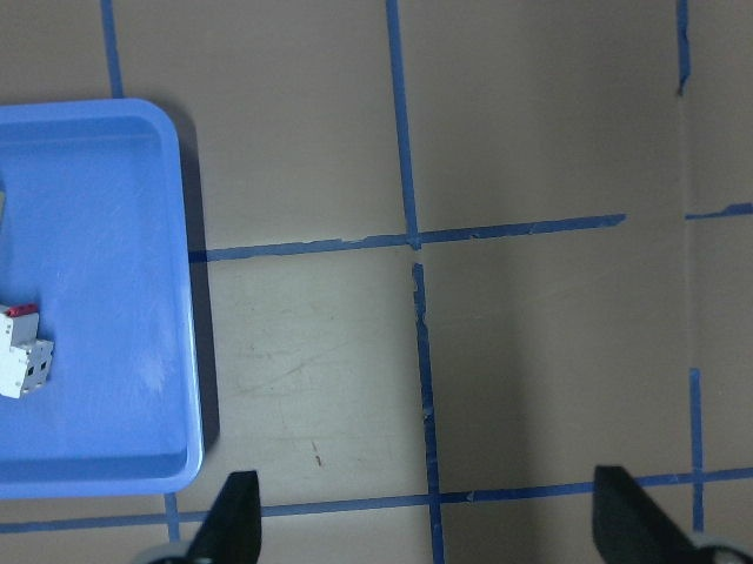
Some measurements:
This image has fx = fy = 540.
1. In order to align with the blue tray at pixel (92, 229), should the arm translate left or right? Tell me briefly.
My answer: left.
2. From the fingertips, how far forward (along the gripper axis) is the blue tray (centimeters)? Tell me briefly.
31.9 centimeters more.
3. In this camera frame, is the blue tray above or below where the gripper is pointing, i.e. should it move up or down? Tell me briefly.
Shift up, then it points at the blue tray.
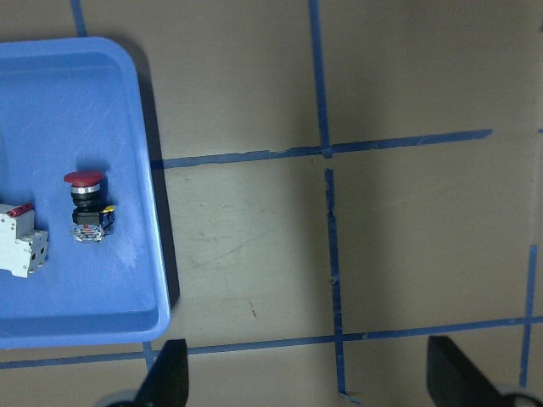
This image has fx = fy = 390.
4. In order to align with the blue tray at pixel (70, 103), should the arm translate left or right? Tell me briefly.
My answer: left.
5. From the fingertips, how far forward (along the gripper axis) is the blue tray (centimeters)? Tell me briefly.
24.4 centimeters more.
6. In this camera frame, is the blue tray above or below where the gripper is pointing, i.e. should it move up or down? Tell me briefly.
Shift up, then it points at the blue tray.
